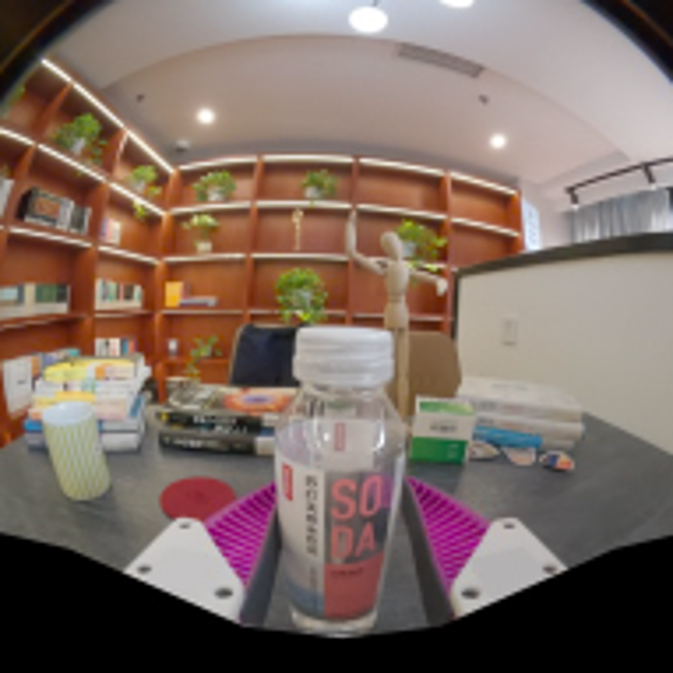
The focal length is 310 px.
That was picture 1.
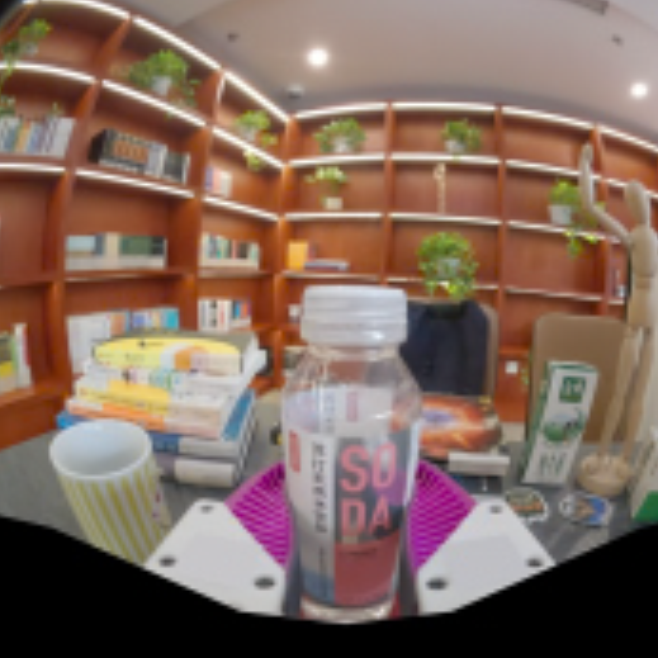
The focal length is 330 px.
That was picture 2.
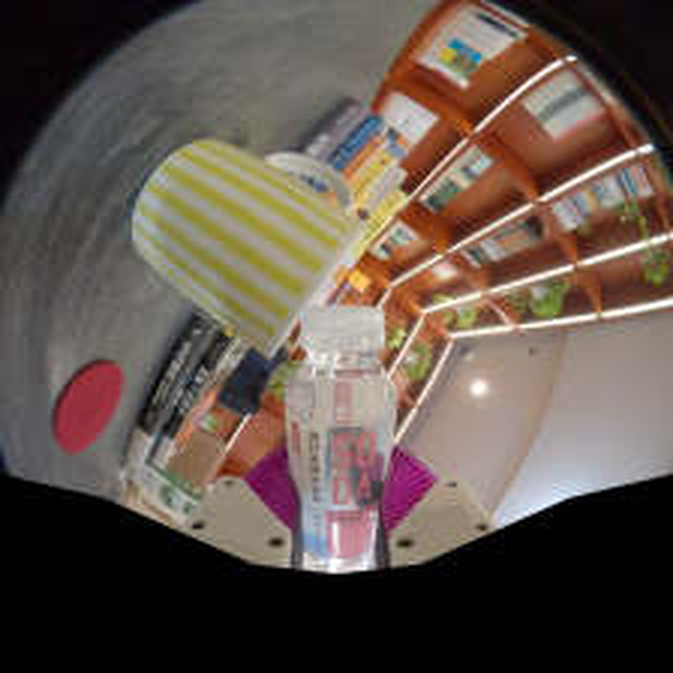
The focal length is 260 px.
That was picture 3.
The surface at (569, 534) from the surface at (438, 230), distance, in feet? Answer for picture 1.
9 ft
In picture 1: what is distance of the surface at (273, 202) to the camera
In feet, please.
7 ft
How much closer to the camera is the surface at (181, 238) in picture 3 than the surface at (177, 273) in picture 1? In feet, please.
8 ft
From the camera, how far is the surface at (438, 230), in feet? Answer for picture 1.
8 ft
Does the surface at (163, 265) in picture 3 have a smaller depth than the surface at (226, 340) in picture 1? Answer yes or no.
yes
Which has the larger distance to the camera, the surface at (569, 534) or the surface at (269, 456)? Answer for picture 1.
the surface at (269, 456)
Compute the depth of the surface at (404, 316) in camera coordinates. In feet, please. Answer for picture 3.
9 ft
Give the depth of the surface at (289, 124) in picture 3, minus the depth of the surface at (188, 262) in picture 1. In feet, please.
-7 ft
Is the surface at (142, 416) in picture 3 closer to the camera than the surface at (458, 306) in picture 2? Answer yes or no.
yes
